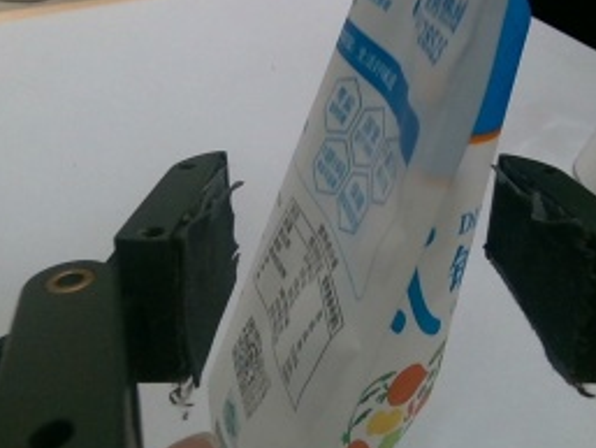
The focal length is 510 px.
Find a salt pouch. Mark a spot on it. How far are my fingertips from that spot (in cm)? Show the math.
Where the fingertips would meet: at (373, 213), depth: about 11.2 cm
Salt pouch: at (328, 360), depth: about 8.7 cm
Ahead = object depth - fingertip depth = 8.7 - 11.2 = -2.5 cm
Right of the fingertips: about -1.0 cm
Down from the fingertips: about 2.5 cm
Straight-line distance = sqrt(ahead^2 + right^2 + down^2) = sqrt((-2.5)^2 + (-1.0)^2 + 2.5^2) = 3.7 cm
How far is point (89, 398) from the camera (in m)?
0.05
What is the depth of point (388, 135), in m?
0.08
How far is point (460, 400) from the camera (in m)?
0.21
